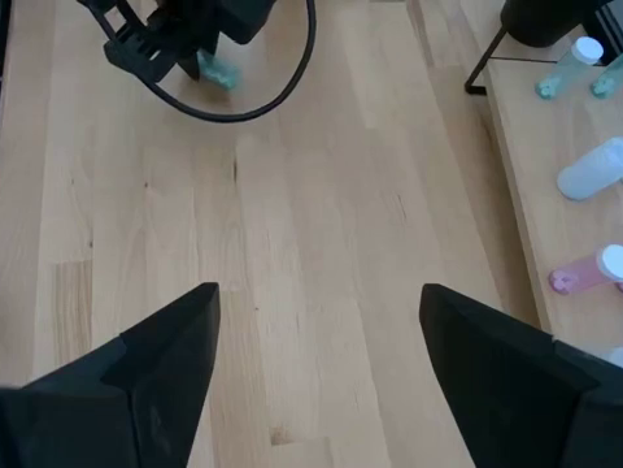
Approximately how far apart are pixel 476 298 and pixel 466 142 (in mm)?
177

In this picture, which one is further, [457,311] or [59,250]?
[59,250]

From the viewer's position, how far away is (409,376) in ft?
1.244

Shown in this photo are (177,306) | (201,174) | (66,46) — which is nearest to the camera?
(177,306)

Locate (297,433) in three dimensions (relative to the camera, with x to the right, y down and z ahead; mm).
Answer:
(-12, 164, 347)

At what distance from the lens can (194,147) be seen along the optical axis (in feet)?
1.395

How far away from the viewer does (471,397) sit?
85mm

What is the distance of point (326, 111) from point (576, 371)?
43.2 centimetres

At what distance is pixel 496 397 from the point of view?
78 mm

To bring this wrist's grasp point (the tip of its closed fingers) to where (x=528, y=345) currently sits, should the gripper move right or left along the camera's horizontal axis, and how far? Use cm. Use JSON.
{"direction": "right", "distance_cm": 3.4}

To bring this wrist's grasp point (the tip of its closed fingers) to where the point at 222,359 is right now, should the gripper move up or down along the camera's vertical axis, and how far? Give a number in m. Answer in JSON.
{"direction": "down", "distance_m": 0.089}

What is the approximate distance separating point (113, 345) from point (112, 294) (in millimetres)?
326

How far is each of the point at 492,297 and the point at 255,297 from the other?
229 millimetres

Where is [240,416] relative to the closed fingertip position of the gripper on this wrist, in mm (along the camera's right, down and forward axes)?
(-62, 132, 235)

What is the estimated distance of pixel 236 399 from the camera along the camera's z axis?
1.142ft

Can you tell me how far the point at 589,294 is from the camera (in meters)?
0.385

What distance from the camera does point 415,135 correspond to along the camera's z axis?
476mm

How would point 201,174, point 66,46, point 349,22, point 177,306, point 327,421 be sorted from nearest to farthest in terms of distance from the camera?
1. point 177,306
2. point 327,421
3. point 201,174
4. point 66,46
5. point 349,22

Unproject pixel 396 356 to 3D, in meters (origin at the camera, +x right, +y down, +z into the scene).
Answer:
(0.075, 0.110, 0.383)

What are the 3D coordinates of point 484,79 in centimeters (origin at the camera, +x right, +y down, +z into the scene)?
(18.9, -16.8, 47.3)

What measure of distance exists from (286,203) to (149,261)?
0.141 m

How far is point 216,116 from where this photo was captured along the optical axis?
429 mm

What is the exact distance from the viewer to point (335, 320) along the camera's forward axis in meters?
0.386

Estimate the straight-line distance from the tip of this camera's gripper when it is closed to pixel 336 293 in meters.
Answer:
0.289

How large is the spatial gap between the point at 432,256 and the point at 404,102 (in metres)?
0.185

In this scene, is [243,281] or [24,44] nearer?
[243,281]

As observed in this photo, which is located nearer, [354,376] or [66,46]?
[354,376]
